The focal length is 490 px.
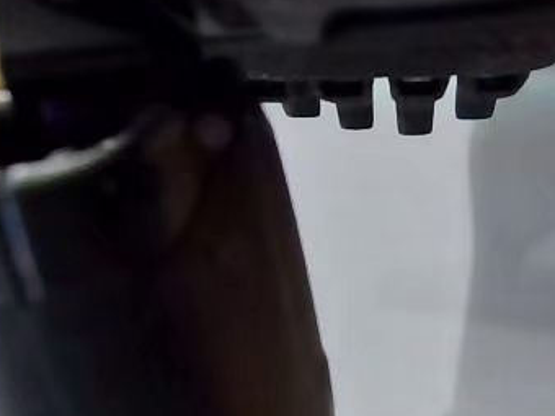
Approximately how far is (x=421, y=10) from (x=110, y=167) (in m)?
0.04

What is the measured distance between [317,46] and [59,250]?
0.115 feet

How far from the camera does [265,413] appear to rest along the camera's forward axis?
6.5cm

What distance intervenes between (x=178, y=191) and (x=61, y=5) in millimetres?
25

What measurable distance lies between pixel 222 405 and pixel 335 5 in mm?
49

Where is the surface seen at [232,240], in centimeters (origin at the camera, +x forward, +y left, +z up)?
(6.0, 0.5, -0.4)

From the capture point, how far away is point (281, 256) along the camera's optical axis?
65mm

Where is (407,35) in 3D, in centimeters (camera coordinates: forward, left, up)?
(5.5, -1.5, 2.0)

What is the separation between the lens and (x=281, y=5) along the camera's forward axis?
0.189 feet

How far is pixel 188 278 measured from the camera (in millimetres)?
57

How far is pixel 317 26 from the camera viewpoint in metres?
0.06

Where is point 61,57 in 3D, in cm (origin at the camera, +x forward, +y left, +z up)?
(5.6, 2.3, 1.6)

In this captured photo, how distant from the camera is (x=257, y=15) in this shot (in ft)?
0.19

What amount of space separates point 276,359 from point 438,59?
4.4 centimetres

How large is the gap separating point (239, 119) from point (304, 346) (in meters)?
0.03

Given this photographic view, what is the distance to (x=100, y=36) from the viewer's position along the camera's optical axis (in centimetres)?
5.7

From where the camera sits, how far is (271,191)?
6.3cm

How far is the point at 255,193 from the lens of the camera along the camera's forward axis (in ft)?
0.20
